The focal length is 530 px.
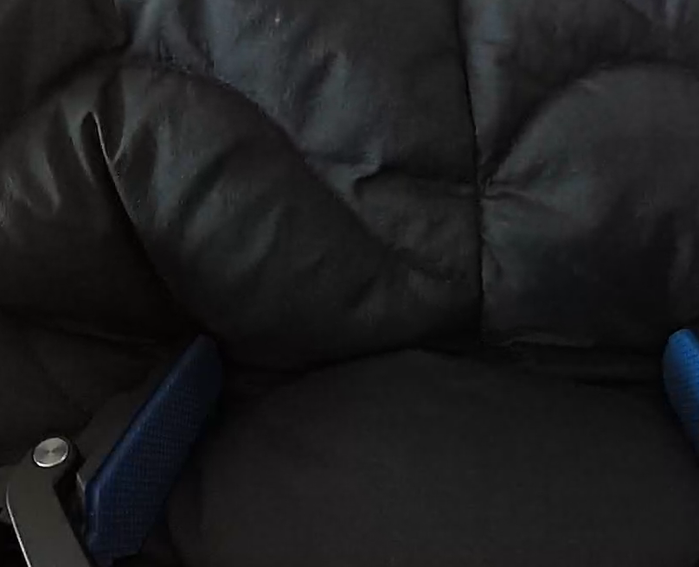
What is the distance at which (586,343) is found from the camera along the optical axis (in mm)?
104

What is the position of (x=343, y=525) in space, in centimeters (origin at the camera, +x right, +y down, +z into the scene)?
(-0.2, 4.2, 8.7)

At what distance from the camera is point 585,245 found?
0.301 ft

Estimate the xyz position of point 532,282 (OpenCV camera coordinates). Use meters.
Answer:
(0.035, 0.000, 0.098)

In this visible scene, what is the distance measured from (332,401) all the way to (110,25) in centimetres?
9.6

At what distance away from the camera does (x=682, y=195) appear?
0.284 ft

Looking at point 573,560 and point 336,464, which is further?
point 336,464

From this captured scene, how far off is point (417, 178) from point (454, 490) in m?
0.058

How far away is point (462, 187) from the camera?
0.323 feet

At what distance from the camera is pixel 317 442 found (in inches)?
3.97

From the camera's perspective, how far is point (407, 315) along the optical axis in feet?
0.341

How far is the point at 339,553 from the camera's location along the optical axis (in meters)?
0.083

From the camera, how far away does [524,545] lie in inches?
3.08

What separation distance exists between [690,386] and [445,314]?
0.053 metres

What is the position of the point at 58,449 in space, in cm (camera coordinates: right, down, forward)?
(-5.0, 3.0, 7.9)

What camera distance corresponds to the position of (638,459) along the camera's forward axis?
0.086m

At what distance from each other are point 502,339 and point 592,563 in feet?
0.164

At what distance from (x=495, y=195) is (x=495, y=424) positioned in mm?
44

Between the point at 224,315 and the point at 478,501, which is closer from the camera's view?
the point at 478,501
